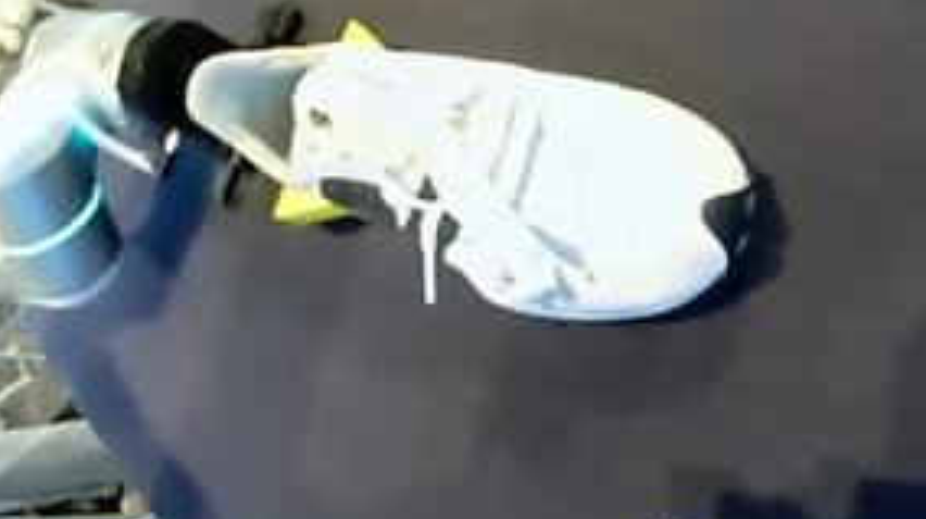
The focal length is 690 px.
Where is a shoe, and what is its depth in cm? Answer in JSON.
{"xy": [595, 204], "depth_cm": 24.9}
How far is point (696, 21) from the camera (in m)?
0.28
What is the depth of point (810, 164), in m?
0.24
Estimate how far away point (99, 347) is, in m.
0.70
